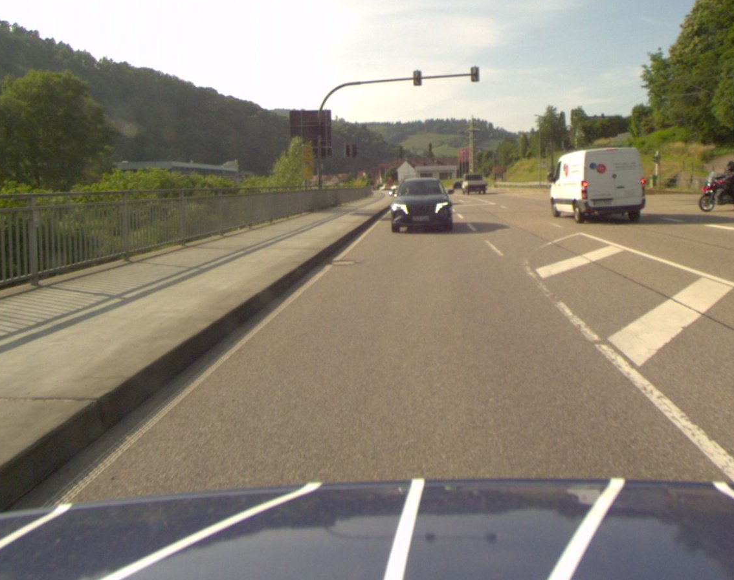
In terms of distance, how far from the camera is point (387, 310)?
308 inches

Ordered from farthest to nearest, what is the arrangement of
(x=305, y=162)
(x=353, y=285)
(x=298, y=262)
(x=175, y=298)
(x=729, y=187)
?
(x=305, y=162) > (x=729, y=187) > (x=298, y=262) > (x=353, y=285) > (x=175, y=298)

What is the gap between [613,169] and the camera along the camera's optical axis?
15.6 meters

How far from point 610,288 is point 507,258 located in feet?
10.9

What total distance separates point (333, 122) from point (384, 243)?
16256 mm

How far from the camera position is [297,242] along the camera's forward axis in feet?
48.4

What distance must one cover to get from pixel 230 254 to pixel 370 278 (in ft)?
11.9

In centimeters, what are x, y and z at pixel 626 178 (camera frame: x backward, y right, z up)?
(-1560, 726, 306)

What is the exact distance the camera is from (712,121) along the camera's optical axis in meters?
53.5

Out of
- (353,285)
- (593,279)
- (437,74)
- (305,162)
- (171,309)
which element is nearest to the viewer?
(171,309)

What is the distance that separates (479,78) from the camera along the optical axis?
1126 inches

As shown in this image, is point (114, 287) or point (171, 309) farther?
point (114, 287)

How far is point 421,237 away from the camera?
16.8 m

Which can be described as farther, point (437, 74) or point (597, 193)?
point (437, 74)

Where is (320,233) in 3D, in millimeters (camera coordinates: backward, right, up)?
(-17165, -1295, 1692)

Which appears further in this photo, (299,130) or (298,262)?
(299,130)

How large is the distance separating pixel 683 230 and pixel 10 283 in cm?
1425

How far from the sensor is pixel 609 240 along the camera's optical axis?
13225 mm

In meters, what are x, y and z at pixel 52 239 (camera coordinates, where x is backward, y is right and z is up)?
(-8.58, -4.31, 0.76)

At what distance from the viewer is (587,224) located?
17057 millimetres

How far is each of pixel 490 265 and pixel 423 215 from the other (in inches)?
324

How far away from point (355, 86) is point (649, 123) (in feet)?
197

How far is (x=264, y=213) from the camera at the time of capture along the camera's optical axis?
62.5 feet
